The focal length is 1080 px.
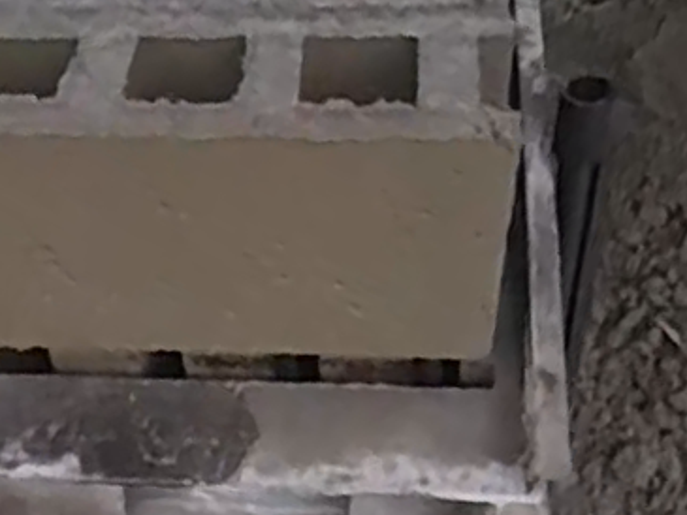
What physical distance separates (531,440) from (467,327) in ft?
0.287

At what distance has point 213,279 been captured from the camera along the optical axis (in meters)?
0.727

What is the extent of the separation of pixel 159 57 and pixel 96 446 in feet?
0.902

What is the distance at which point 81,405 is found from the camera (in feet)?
2.538

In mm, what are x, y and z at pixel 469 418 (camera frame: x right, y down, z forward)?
(89, 114, 763)

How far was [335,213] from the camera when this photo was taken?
26.05 inches

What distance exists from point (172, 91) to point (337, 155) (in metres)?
0.108

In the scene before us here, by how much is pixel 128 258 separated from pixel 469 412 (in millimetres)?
263

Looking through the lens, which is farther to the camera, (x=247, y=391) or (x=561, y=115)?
(x=561, y=115)

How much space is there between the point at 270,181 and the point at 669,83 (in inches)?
51.03

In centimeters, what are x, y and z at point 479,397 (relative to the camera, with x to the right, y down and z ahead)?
(9.7, 10.1, 77.8)

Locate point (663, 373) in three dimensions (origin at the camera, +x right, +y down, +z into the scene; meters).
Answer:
(0.488, 0.179, 1.668)

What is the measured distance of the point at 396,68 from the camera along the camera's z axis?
66.1 cm

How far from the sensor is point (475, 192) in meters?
0.644

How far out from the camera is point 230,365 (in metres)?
0.822

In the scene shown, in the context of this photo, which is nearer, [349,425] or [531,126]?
[349,425]

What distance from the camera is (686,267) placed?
172.9 centimetres

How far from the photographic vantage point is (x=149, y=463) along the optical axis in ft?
2.431

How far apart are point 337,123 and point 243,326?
0.187 m

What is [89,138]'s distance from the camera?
63.5 centimetres
